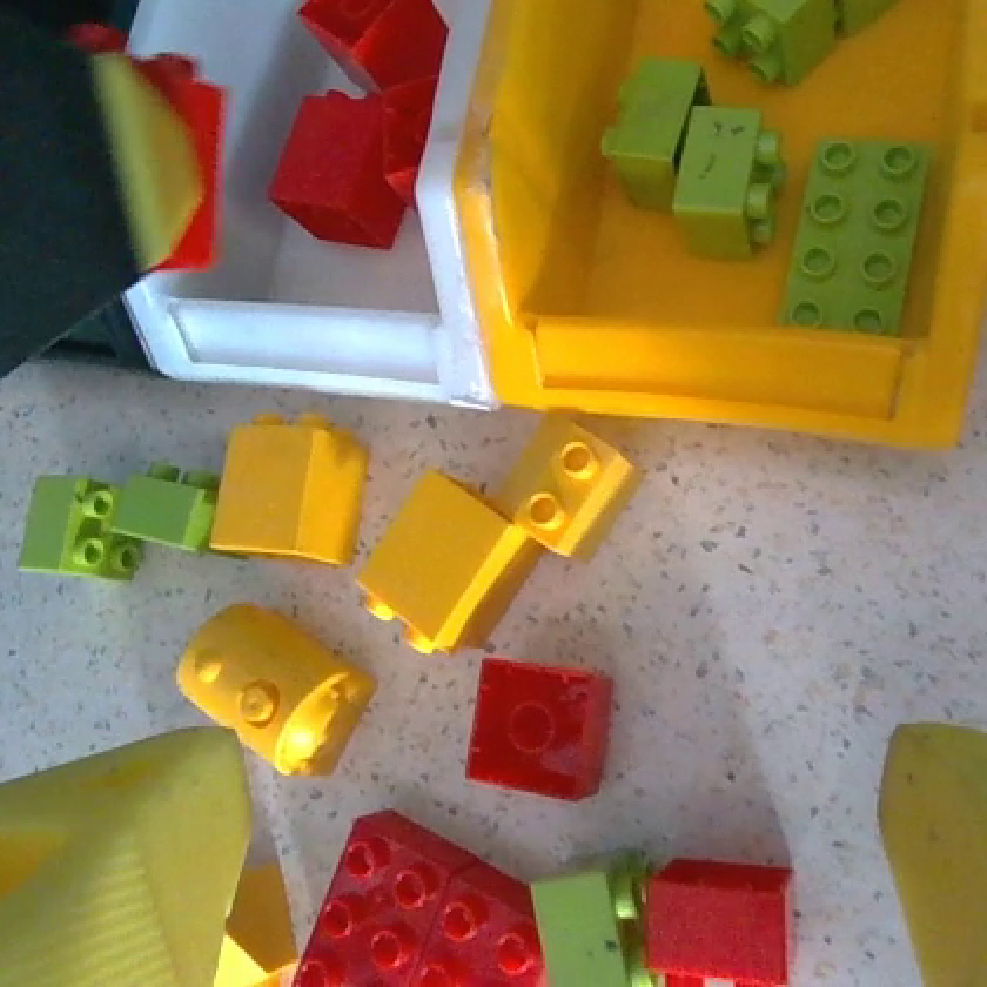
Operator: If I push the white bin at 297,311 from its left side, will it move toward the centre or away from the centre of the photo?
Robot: Toward the centre.
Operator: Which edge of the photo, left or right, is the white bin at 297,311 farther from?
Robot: Right.
